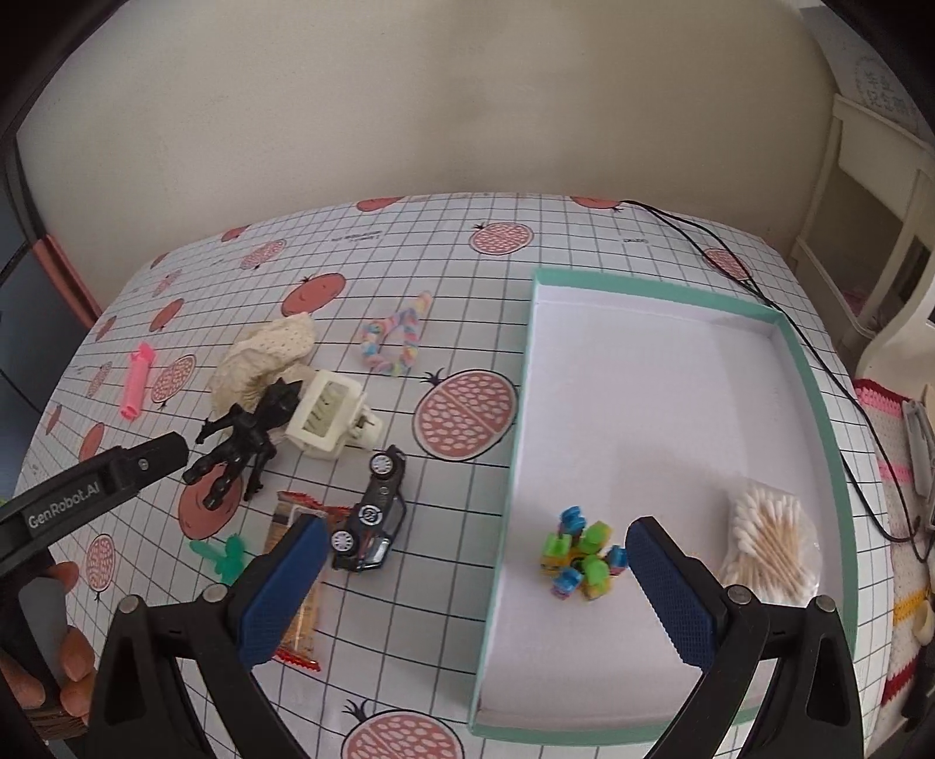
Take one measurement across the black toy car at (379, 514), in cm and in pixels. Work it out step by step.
Real span ≈ 2.4 cm
Opposite edges: (357, 503), (401, 526)
Span in pixels = √((401 − 357)² + (526 − 503)²) = 50 px
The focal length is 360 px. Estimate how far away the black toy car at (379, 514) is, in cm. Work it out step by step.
Depth = focal length × real span ÷ span in pixels = 360 × 2.4 ÷ 50 = 17.3 cm
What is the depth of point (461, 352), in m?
0.256
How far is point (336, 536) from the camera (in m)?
0.155
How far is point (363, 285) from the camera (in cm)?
31.5
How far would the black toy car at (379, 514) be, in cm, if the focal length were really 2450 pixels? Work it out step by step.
Depth = focal length × real span ÷ span in pixels = 2450 × 2.4 ÷ 50 = 117.6 cm
